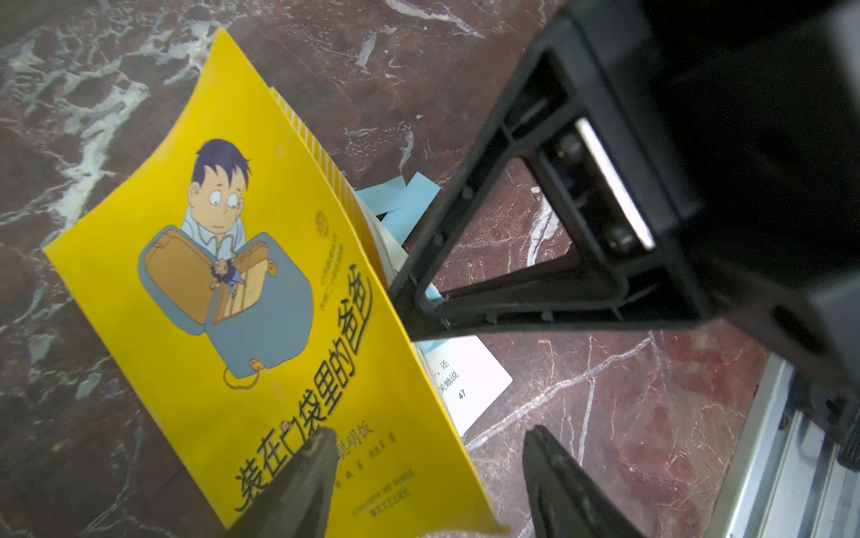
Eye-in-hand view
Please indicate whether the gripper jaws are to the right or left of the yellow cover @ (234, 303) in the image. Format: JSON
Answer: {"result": "right"}
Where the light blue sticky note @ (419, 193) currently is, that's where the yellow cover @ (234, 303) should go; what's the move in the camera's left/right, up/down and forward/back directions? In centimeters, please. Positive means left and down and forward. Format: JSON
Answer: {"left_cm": -8.8, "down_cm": -6.4, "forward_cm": 6.1}
